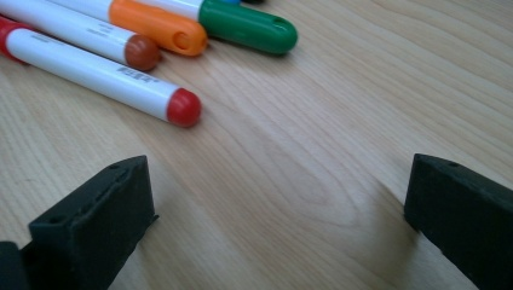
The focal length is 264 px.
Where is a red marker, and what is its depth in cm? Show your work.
Location: (99, 75)
Edges: (94, 91), (106, 59)
Size in the image = √((106 - 94)² + (91 - 59)²) = 34 px
True size ≈ 1.4 cm
Distance from the camera = focal length · true size / size in the image = 264 · 1.4 / 34 = 10.9 cm
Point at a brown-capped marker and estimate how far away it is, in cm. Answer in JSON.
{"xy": [85, 38], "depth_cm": 11.7}
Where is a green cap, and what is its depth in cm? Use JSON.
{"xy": [248, 28], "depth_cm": 11.9}
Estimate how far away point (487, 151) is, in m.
0.108
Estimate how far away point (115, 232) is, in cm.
6.3
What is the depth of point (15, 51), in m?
0.115
